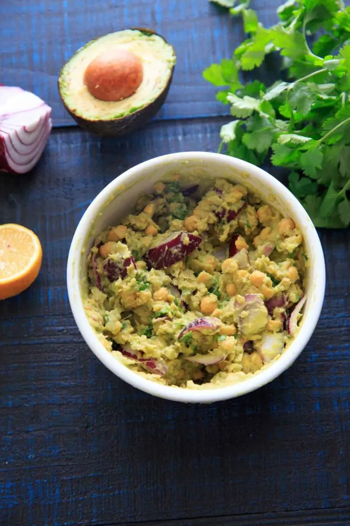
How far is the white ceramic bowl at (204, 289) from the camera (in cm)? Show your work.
Opposite edges: (66, 276), (324, 276)
True size ≈ 16.2 cm
Size in the image = 324 - 66 = 258 px
Focal length ≈ 1050 px
Depth = focal length × true size / size in the image = 1050 × 16.2 / 258 = 65.9 cm
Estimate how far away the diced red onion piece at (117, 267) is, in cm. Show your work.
Opposite edges: (103, 268), (136, 268)
True size ≈ 2.1 cm
Size in the image = 136 - 103 = 33 px
Depth = focal length × true size / size in the image = 1050 × 2.1 / 33 = 66.8 cm
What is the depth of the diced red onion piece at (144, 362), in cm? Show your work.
Opposite edges: (122, 354), (166, 368)
True size ≈ 2.9 cm
Size in the image = √((166 - 122)² + (368 - 354)²) = 46 px
Depth = focal length × true size / size in the image = 1050 × 2.9 / 46 = 66.2 cm
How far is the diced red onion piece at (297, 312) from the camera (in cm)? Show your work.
Opposite edges: (304, 295), (292, 335)
True size ≈ 2.6 cm
Size in the image = √((304 - 292)² + (335 - 295)²) = 42 px
Depth = focal length × true size / size in the image = 1050 × 2.6 / 42 = 65.0 cm
